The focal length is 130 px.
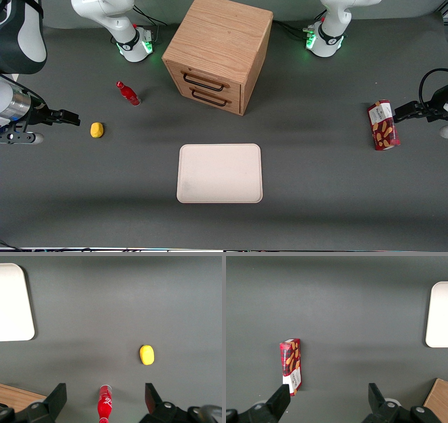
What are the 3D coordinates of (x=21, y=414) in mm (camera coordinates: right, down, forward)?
(-65, 54, 95)

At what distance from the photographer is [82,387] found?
58.0 cm

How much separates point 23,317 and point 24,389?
1.025ft

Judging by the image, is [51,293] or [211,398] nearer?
[51,293]

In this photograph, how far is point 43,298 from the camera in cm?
48.8

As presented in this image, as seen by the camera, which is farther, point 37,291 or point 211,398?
point 211,398

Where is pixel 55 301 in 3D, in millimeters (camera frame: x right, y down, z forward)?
(-209, -140, 492)

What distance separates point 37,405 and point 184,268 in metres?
0.582

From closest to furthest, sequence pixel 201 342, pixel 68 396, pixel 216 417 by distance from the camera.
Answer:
pixel 216 417 < pixel 201 342 < pixel 68 396

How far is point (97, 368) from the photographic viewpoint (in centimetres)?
56.0

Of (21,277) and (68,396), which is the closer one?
(21,277)

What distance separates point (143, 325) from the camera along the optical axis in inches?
20.62

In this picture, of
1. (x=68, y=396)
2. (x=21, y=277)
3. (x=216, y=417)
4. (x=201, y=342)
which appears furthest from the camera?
(x=68, y=396)

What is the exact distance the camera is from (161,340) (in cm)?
54.1

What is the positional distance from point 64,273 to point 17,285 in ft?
0.559

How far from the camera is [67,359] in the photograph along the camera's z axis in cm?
54.7

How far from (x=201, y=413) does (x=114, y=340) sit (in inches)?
17.89

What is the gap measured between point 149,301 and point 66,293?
1.013 ft

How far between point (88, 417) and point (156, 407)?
628 millimetres

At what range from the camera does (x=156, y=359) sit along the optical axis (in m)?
0.560

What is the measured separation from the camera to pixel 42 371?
0.557 meters

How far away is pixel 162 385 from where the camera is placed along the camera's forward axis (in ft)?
1.938

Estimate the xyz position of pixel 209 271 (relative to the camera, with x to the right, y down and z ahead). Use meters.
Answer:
(0.356, -0.250, 0.486)
